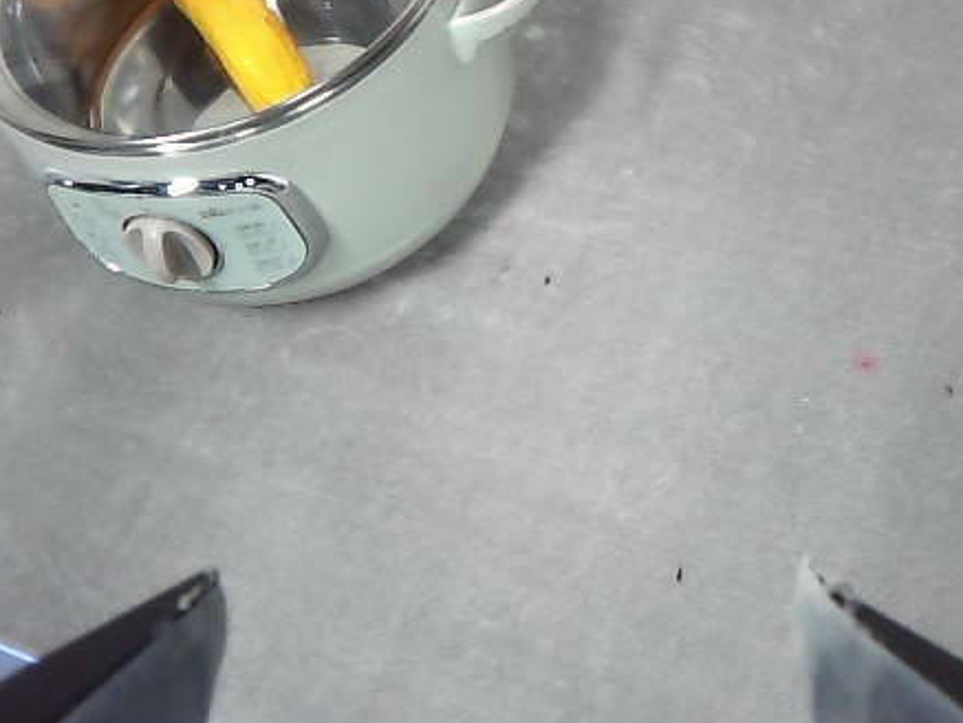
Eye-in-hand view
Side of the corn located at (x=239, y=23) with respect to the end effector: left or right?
left

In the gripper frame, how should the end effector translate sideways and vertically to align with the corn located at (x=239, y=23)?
left by 13.8 cm, up by 7.1 cm

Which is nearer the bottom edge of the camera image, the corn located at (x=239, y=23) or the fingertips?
the fingertips

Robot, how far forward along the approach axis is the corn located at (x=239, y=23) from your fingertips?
about 40.9 cm

